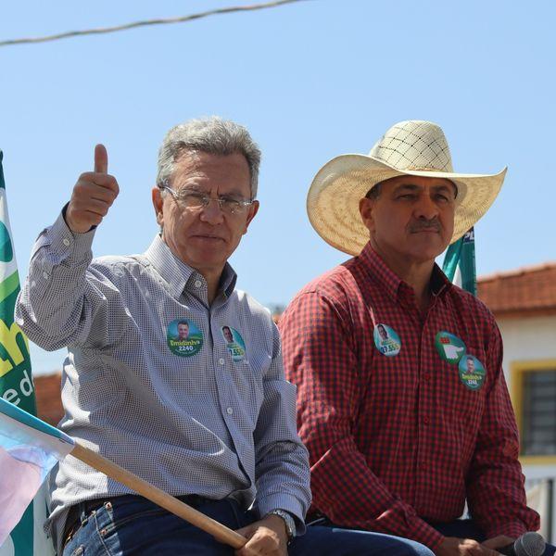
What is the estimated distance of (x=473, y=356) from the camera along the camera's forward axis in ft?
32.2

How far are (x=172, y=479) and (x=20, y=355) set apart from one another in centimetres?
160

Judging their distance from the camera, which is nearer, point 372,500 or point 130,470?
point 130,470

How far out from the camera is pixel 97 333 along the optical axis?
7499 mm

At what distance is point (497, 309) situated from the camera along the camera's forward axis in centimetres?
3219

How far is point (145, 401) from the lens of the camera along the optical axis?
7.52 metres

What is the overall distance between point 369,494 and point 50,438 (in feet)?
6.68

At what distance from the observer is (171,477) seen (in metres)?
7.44

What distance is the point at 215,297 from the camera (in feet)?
26.8

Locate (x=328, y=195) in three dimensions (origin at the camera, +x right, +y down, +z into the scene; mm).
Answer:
(220, -361, 10546)

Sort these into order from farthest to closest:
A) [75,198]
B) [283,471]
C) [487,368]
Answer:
[487,368] > [283,471] > [75,198]

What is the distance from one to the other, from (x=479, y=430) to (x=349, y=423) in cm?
78

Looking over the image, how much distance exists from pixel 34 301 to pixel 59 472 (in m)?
0.84

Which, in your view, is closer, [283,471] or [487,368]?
[283,471]

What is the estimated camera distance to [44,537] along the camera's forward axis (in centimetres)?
830

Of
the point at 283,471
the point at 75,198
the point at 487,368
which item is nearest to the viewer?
the point at 75,198

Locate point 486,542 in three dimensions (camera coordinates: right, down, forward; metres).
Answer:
(0.77, 0.98, 8.97)

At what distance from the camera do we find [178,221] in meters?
8.03

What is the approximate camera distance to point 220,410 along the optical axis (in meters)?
7.76

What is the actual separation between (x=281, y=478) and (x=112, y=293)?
2.95ft

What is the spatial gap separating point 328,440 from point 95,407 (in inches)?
62.8

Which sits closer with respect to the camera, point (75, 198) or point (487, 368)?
point (75, 198)

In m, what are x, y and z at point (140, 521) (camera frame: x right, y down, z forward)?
(-0.41, 0.73, 7.28)
